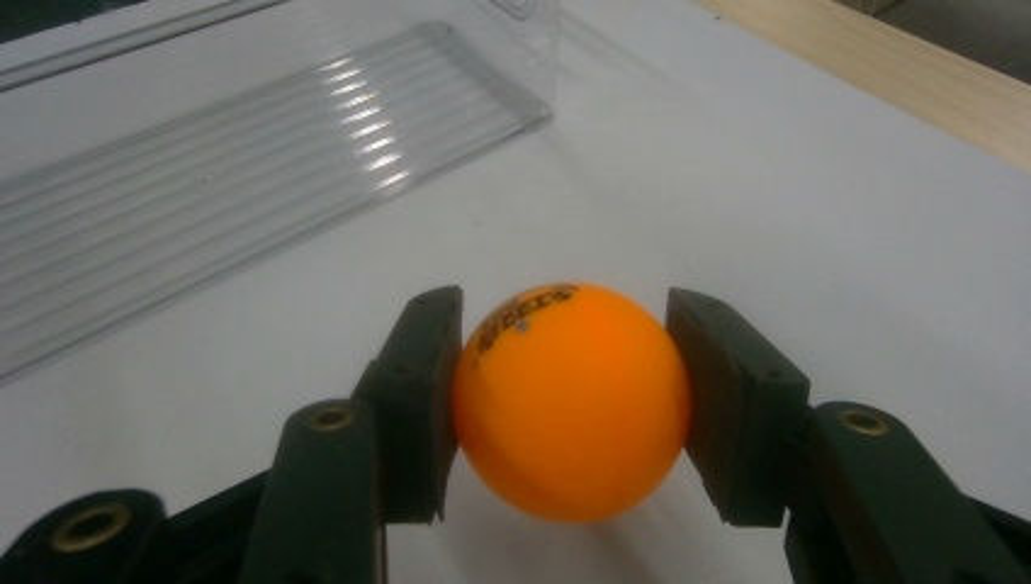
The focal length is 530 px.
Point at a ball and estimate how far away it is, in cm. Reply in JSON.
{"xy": [567, 402], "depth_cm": 6.9}
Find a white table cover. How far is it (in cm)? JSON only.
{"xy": [849, 244], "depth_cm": 17.4}
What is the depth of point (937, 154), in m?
0.197
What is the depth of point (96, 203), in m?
0.187
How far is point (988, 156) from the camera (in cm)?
19.6
